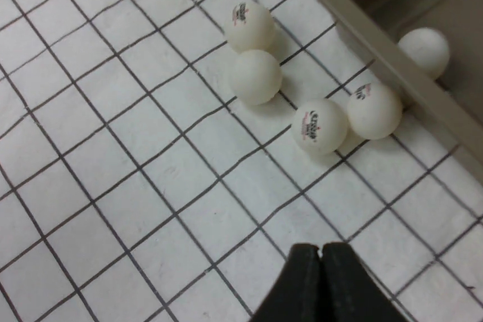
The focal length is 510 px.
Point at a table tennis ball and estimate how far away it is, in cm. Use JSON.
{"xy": [373, 104], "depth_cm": 35.0}
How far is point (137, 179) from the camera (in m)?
0.378
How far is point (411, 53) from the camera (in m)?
0.366
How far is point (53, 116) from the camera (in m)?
0.403
